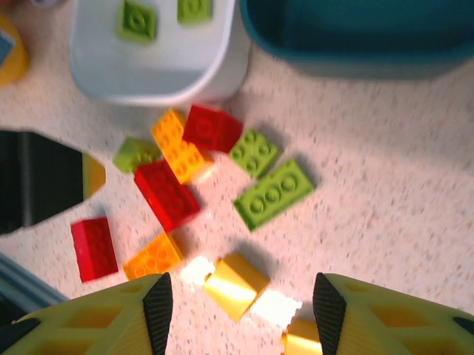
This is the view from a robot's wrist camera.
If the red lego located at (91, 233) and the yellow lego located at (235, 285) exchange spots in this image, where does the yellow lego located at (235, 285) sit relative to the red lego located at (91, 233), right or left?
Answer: left
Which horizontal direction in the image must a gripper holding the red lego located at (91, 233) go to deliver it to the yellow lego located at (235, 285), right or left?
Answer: right
